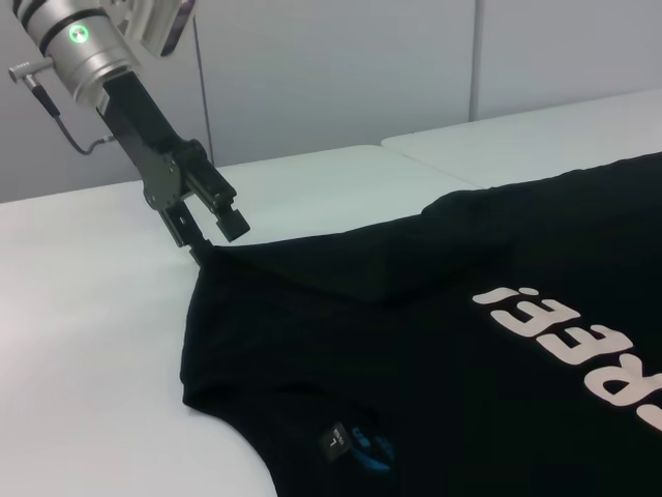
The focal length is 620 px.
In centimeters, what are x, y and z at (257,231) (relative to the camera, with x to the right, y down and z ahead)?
(-7.6, -1.8, 59.2)

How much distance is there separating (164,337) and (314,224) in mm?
216

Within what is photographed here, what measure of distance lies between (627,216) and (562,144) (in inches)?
10.36

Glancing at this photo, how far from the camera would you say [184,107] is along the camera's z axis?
2.794 feet

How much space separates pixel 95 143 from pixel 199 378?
538 millimetres

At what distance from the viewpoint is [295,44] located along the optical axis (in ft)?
2.817

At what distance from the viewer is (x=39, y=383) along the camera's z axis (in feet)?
1.260

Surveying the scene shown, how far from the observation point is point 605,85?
3.456 feet

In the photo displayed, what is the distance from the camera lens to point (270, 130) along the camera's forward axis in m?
0.899

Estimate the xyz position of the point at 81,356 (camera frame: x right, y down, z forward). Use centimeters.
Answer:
(-16.6, 6.9, 40.9)

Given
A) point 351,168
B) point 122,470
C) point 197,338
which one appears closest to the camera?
point 122,470

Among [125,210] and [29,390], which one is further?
[125,210]

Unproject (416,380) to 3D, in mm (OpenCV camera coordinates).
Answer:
(46, 76, 367)

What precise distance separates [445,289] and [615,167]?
1.169ft

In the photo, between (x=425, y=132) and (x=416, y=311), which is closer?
(x=416, y=311)

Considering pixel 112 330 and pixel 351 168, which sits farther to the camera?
pixel 351 168

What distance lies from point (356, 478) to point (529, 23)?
0.845 meters

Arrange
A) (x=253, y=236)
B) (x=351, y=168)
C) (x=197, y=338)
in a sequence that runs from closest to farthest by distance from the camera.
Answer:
(x=197, y=338) < (x=253, y=236) < (x=351, y=168)

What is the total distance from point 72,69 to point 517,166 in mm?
501

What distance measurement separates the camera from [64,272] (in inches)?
20.75

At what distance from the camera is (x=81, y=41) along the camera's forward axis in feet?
1.406

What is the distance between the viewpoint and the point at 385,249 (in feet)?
1.735

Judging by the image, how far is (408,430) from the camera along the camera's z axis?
0.328 metres
